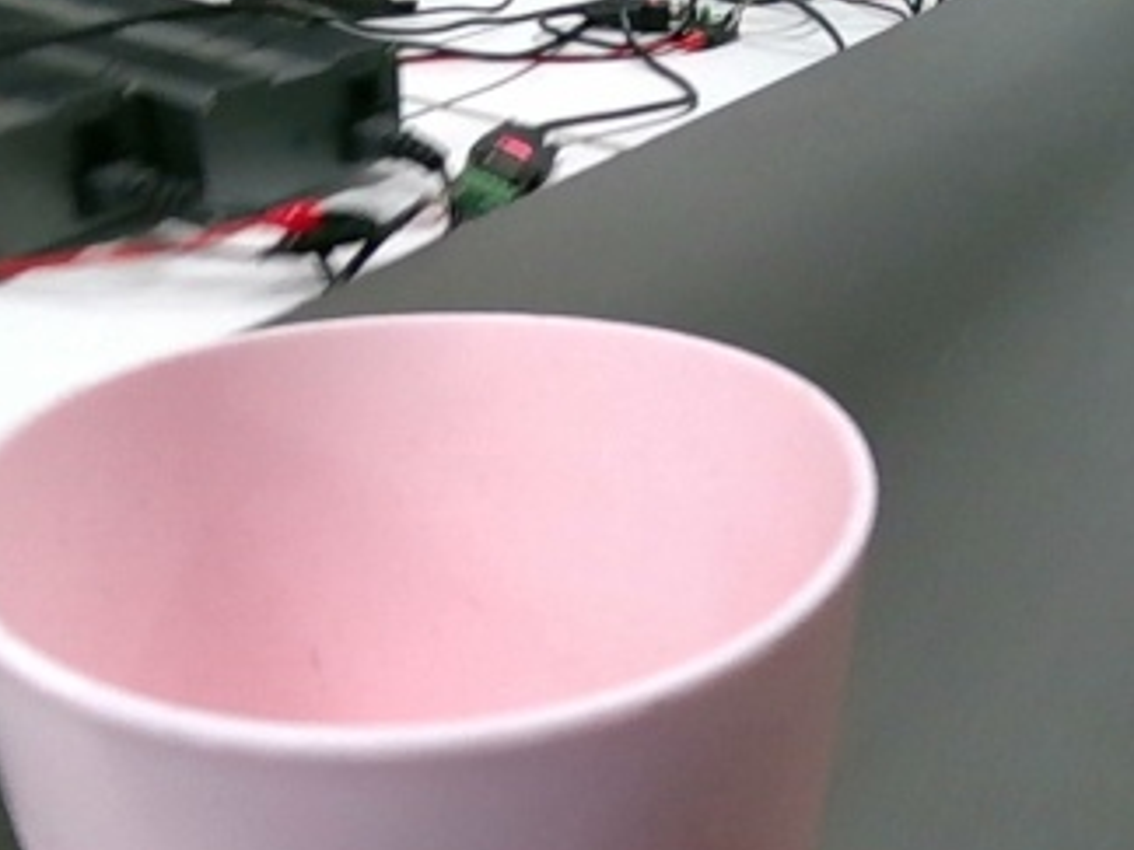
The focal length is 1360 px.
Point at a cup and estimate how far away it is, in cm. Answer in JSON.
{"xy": [400, 652], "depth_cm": 13.8}
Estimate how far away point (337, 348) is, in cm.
12.6
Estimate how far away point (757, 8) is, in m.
0.940
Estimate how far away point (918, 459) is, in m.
0.417
